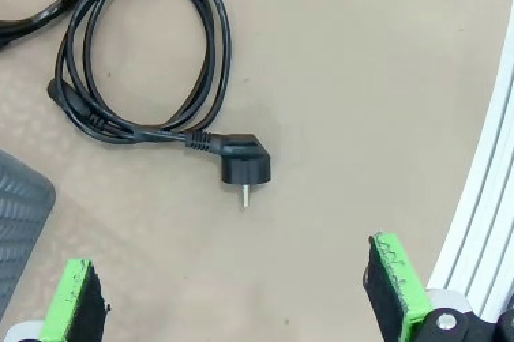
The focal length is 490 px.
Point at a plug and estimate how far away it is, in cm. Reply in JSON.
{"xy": [244, 168], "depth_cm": 35.5}
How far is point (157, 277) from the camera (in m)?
0.37
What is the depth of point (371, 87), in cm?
40.7
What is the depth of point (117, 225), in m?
0.38
